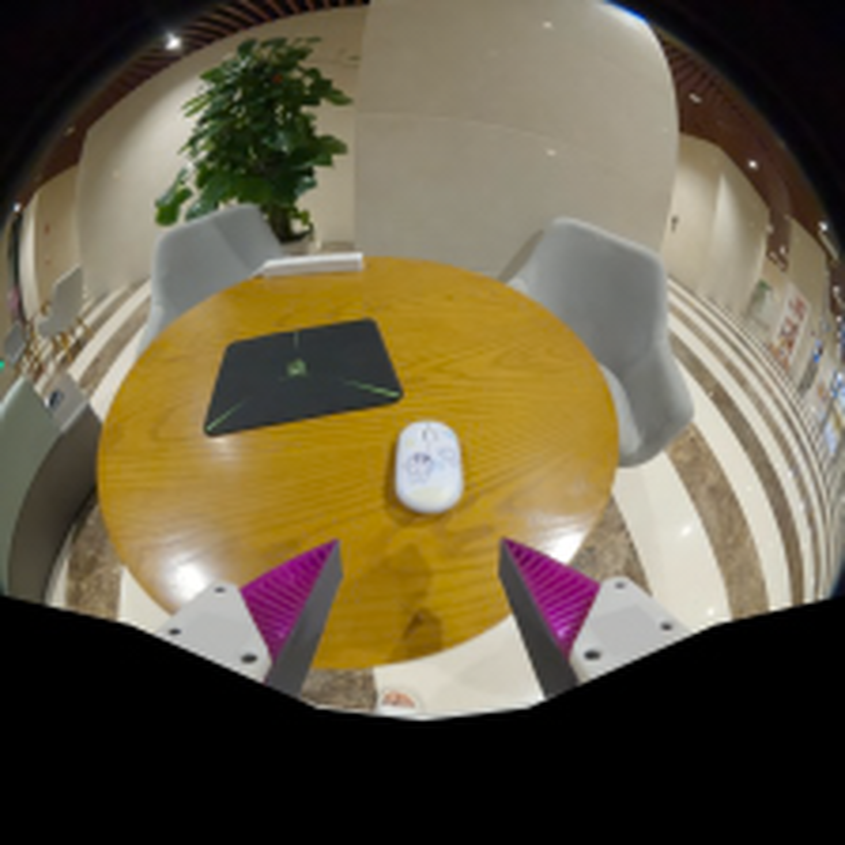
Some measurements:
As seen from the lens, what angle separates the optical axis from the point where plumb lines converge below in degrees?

44 deg

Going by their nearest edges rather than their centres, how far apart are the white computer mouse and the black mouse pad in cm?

6.5 cm

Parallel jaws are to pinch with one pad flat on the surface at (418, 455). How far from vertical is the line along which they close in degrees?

7 deg

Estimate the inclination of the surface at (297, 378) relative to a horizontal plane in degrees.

2 deg

